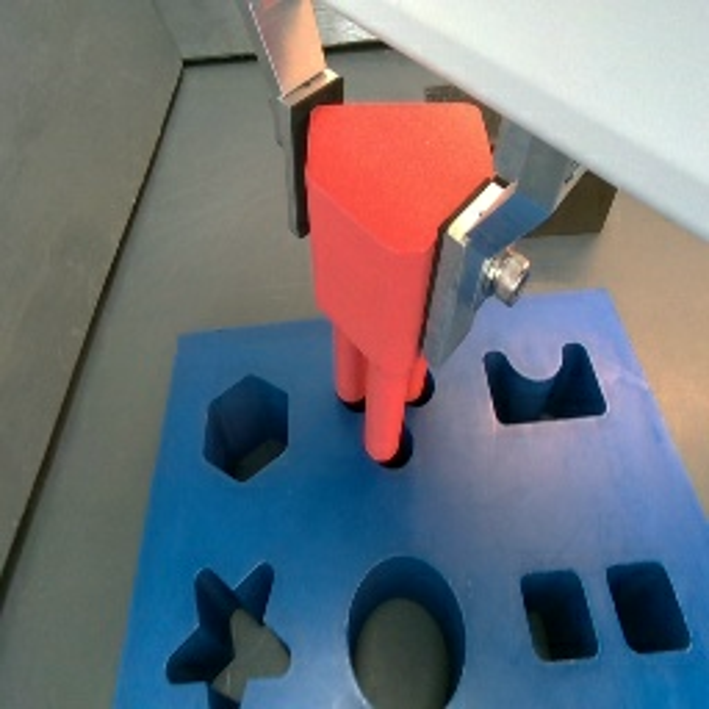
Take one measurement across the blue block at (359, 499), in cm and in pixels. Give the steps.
Real span ≈ 22.5 cm
Opposite edges: (150, 499), (693, 499)
Apparent span = 693 - 150 = 543 px
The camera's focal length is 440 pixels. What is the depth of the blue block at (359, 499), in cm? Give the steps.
Depth = focal length × real span / apparent span = 440 × 22.5 / 543 = 18.2 cm
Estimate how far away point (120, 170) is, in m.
0.353
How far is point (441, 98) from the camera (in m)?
0.336
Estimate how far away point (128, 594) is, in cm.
21.9
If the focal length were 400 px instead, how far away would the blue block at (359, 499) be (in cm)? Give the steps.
Depth = focal length × real span / apparent span = 400 × 22.5 / 543 = 16.6 cm
